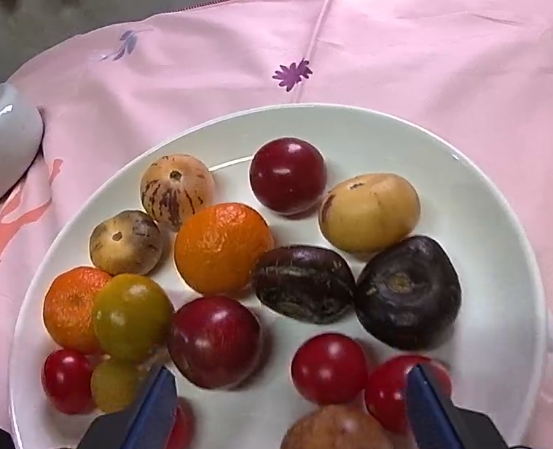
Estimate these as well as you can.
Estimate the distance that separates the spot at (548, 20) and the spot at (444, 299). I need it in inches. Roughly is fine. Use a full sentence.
The direct distance between the spot at (548, 20) and the spot at (444, 299) works out to 11 in.
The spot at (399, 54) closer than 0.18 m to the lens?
Nope
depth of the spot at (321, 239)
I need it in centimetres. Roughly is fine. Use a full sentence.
The spot at (321, 239) has a depth from the camera of 23 cm.
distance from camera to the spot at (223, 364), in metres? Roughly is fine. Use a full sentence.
From the viewpoint of this photo, the spot at (223, 364) is 0.17 m away.
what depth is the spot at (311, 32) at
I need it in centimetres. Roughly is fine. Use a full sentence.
From the viewpoint of this photo, the spot at (311, 32) is 35 cm away.
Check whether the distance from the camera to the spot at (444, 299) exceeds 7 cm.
Yep
